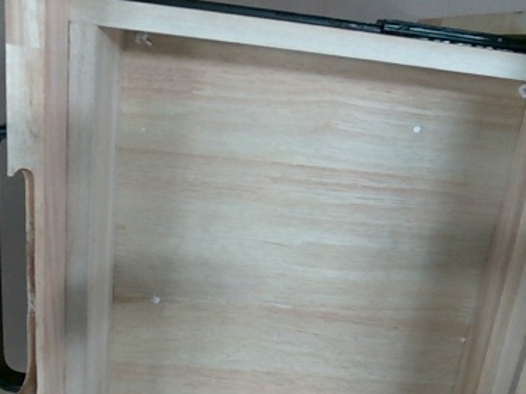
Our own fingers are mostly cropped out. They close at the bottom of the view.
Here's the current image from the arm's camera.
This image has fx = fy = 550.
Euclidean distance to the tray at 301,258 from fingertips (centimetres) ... 22
